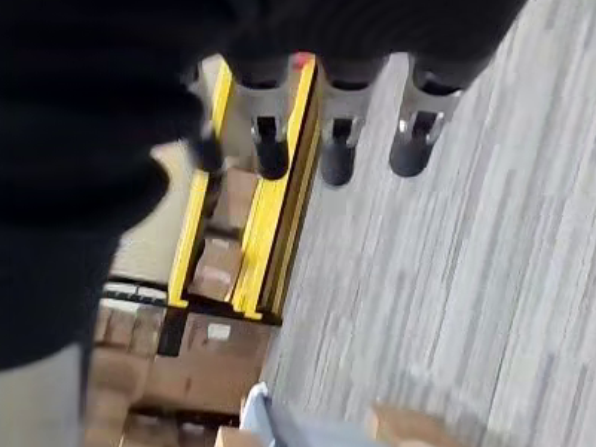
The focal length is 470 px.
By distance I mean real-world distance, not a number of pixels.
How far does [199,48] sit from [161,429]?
211.3 cm

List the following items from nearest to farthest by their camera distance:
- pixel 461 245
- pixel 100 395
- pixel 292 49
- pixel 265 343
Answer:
pixel 292 49
pixel 461 245
pixel 100 395
pixel 265 343

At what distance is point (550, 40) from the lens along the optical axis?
0.951 m

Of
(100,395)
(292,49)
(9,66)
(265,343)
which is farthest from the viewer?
(265,343)

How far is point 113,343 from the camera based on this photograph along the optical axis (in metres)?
2.082

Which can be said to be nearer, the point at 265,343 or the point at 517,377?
the point at 517,377

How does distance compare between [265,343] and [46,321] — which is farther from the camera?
[265,343]

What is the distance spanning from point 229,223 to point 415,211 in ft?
3.641

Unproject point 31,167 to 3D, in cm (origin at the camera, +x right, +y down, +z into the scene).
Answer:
(-3.8, -0.8, 6.5)

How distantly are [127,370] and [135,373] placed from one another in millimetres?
42

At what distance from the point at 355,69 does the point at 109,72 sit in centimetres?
8.3

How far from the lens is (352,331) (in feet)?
4.944

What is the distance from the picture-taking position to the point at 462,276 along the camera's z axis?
1.060m

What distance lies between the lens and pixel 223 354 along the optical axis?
2.204 meters

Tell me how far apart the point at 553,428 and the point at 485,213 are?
440 millimetres

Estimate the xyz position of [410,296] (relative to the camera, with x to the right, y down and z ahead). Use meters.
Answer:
(0.297, 0.191, 1.238)

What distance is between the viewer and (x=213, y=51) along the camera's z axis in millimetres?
76

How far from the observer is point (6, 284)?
7.0 centimetres

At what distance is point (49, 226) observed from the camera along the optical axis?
0.070 metres

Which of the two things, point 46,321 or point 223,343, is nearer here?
point 46,321

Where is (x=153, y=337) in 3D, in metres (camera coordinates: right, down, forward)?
(-0.671, 0.530, 2.120)

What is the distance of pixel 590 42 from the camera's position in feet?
2.817

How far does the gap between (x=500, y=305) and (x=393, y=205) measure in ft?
1.779
